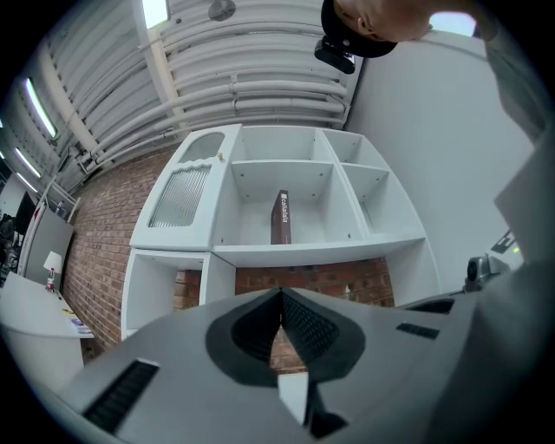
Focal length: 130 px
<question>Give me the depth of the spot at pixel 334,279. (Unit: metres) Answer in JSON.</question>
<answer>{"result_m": 0.55}</answer>
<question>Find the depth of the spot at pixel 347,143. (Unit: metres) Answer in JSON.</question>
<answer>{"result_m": 0.65}</answer>
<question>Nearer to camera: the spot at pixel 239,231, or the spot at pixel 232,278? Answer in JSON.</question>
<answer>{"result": "spot at pixel 232,278"}</answer>
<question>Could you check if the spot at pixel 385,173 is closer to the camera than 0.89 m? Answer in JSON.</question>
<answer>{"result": true}</answer>
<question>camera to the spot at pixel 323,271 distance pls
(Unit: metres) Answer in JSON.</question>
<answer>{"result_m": 0.57}</answer>
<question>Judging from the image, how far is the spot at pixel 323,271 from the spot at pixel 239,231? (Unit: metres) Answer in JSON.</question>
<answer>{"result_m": 0.42}</answer>
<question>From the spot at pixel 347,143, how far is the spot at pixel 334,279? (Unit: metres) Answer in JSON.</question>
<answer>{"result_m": 0.75}</answer>
